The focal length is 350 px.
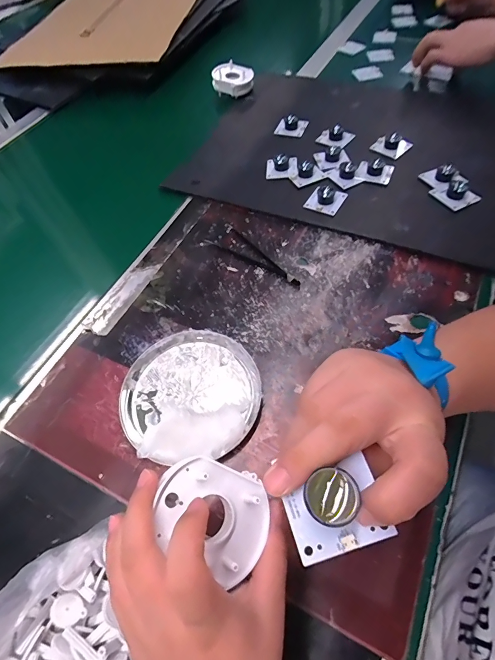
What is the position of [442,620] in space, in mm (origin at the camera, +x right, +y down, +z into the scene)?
(170, 253, 307)

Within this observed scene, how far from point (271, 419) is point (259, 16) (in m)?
1.271

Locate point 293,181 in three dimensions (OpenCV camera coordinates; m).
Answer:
(0.062, -0.202, 0.479)

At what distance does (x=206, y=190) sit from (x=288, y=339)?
0.257m

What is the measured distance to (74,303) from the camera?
42.49 inches

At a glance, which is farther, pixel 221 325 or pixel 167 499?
pixel 221 325

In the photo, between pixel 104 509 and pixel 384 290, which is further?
pixel 384 290

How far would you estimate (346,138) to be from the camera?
530 millimetres

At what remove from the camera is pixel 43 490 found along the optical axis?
0.302 meters

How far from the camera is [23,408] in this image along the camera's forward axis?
1.132 ft

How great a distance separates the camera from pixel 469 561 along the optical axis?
1.133ft

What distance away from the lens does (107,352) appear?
0.368 m

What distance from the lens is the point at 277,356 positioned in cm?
35.2

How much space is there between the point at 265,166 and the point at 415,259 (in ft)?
0.821

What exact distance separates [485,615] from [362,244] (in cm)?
34.3

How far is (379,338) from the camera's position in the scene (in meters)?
0.349

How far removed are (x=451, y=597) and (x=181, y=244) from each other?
0.455 meters

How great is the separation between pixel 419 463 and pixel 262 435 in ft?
0.605

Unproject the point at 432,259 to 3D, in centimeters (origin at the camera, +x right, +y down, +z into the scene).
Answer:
(20.4, -7.8, 38.9)

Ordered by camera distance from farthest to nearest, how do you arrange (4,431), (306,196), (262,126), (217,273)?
(262,126) → (306,196) → (217,273) → (4,431)

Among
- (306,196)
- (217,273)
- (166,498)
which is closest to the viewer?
(166,498)

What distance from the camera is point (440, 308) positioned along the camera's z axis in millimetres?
363

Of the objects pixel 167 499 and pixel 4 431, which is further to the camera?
pixel 4 431
